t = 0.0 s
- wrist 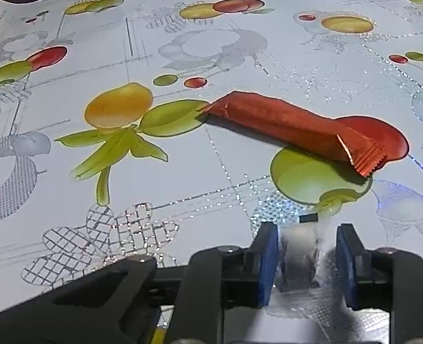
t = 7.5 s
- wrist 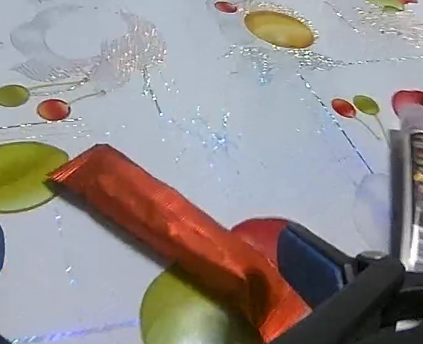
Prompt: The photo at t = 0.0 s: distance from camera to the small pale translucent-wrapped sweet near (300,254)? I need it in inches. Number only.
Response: 5.7

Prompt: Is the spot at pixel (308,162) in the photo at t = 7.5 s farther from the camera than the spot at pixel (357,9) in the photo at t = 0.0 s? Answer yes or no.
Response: no

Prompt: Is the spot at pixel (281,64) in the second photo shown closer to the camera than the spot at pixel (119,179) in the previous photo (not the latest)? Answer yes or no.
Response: no

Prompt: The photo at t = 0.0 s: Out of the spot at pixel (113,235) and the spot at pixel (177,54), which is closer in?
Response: spot at pixel (113,235)

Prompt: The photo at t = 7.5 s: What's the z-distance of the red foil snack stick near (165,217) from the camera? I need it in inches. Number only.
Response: 7.2

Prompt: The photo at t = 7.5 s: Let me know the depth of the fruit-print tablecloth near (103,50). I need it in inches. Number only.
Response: 10.7

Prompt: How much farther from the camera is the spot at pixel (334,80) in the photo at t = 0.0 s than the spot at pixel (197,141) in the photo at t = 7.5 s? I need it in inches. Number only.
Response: 2.0

